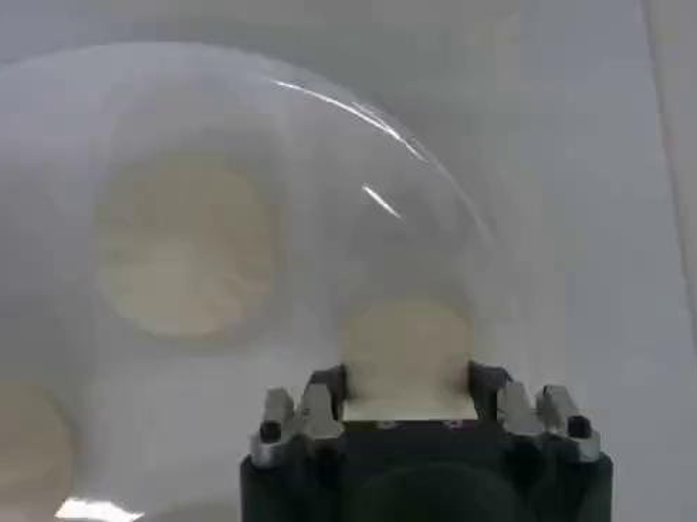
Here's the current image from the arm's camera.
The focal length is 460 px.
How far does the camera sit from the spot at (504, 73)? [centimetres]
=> The estimated depth of the spot at (504, 73) from the camera is 27.4 cm.
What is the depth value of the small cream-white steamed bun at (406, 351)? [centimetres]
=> The distance from the camera to the small cream-white steamed bun at (406, 351) is 19.9 cm.
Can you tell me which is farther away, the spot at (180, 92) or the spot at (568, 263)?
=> Between the spot at (568, 263) and the spot at (180, 92), the one that lies farther from the camera is the spot at (568, 263).
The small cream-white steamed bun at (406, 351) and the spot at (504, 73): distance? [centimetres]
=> Straight-line distance, the small cream-white steamed bun at (406, 351) to the spot at (504, 73): 18.3 cm.
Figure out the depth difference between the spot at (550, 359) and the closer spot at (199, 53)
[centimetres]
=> Compared with the spot at (199, 53), the spot at (550, 359) is farther from the lens by 4.2 cm.
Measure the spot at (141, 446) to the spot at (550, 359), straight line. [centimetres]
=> The spot at (141, 446) and the spot at (550, 359) sit about 21.1 cm from each other.
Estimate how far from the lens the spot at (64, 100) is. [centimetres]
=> The z-distance from the camera to the spot at (64, 100) is 20.0 cm.
